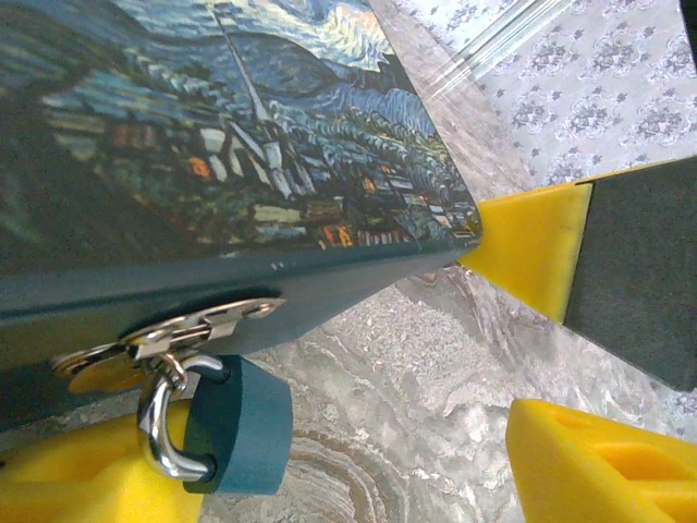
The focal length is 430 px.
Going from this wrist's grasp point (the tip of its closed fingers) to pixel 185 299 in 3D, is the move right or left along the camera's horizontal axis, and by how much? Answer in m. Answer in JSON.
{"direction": "left", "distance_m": 0.019}

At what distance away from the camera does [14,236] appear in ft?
0.108

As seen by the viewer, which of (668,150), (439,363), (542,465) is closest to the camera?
(542,465)

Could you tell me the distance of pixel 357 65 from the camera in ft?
0.333

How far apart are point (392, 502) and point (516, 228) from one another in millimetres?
103

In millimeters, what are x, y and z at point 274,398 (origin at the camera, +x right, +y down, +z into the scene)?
(-16, 27, 86)

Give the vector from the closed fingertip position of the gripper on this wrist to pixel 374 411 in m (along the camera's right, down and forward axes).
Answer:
(0.006, 0.021, 0.069)

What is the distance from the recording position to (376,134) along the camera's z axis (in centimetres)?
9.0

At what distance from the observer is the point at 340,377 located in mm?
157

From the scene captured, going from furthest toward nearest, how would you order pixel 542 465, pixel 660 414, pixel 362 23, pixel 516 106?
1. pixel 516 106
2. pixel 660 414
3. pixel 362 23
4. pixel 542 465

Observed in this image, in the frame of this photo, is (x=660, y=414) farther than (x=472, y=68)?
No

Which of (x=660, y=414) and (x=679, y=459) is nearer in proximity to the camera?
(x=679, y=459)

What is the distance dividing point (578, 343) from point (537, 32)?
51.0cm

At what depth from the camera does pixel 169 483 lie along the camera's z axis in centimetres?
7.3

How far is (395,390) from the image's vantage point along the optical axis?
176 millimetres

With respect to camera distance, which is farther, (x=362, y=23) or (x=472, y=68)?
(x=472, y=68)

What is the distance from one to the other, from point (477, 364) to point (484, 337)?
2.7cm

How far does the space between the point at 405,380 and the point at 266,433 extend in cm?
11.2

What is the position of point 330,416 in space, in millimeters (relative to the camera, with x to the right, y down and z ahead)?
(-8, 53, 145)

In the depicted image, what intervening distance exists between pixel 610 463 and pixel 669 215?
0.059 m

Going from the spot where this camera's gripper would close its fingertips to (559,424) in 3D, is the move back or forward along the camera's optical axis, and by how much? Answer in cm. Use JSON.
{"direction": "back", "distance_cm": 1.7}

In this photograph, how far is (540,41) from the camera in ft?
2.147

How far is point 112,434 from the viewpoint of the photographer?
0.073 metres

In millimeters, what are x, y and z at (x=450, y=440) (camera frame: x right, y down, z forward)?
(42, 78, 187)

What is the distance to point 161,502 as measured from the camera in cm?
7.1

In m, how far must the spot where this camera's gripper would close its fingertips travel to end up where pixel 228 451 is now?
0.029

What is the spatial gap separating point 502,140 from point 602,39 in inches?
8.68
